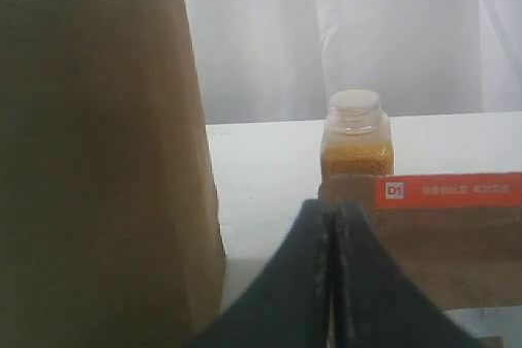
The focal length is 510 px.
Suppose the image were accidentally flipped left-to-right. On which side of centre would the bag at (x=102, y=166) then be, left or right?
right

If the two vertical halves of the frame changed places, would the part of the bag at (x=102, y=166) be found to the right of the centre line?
yes

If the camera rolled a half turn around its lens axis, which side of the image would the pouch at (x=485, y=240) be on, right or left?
left

